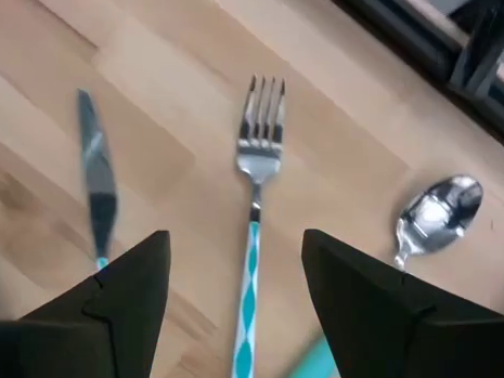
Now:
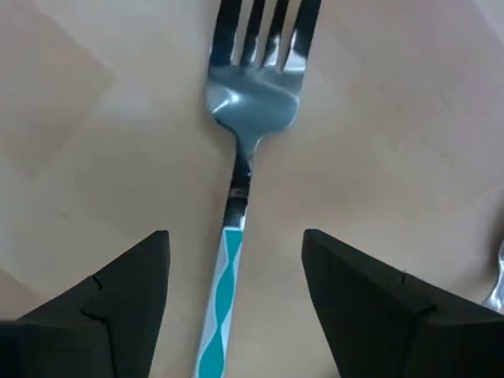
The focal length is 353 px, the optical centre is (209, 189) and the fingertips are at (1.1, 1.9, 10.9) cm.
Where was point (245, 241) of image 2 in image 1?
[262, 229]
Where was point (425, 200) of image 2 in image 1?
[351, 206]
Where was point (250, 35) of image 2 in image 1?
[256, 132]
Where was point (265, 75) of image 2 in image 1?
[264, 150]
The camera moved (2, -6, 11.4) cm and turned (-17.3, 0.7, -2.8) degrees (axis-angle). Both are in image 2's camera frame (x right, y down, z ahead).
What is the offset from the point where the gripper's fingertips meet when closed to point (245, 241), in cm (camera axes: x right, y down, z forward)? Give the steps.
In image 1: (262, 229)
Lens distortion: small
With the camera's turn undone = (262, 229) rotated by (17.3, -0.7, 2.8) degrees = (259, 124)
Shift in y = 124 - 241 = -117 px
Pixels from centre = 124 - 189 = -65 px
Depth = (focal length * move down - pixels from centre * move ahead) / shift = (353 * (-6) - (-65) * 11.4) / (-117) = (-2118 - (-741)) / (-117) = -1377 / (-117) = 11.8 cm
Right of the camera = (x - centre x) * depth / focal length = (245 - 209) * 11.8 / 353 = 1.2 cm
Down from the camera = (y - centre y) * depth / focal length = (241 - 189) * 11.8 / 353 = 1.7 cm
Offset = (right, down, depth) - fingertips = (1.2, 1.7, 11.8) - (1.1, 1.9, 10.9) = (0.1, -0.2, 0.9) cm
Would closing now pinch that exact spot? maybe
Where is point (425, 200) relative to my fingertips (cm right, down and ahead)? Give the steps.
In image 1: (351, 206)
Lens distortion: small
With the camera's turn undone = (351, 206) rotated by (17.3, -0.7, 2.8) degrees = (352, 105)
Shift in y = 105 - 200 = -95 px
Pixels from centre = 105 - 189 = -84 px
Depth = (focal length * move down - pixels from centre * move ahead) / shift = (353 * (-6) - (-84) * 11.4) / (-95) = (-2118 - (-957.6)) / (-95) = -1160.4 / (-95) = 12.2 cm
Right of the camera = (x - centre x) * depth / focal length = (425 - 209) * 12.2 / 353 = 7.5 cm
Down from the camera = (y - centre y) * depth / focal length = (200 - 189) * 12.2 / 353 = 0.4 cm
Offset = (right, down, depth) - fingertips = (7.5, 0.4, 12.2) - (1.1, 1.9, 10.9) = (6.4, -1.5, 1.3) cm
Would closing now pinch that exact spot? no
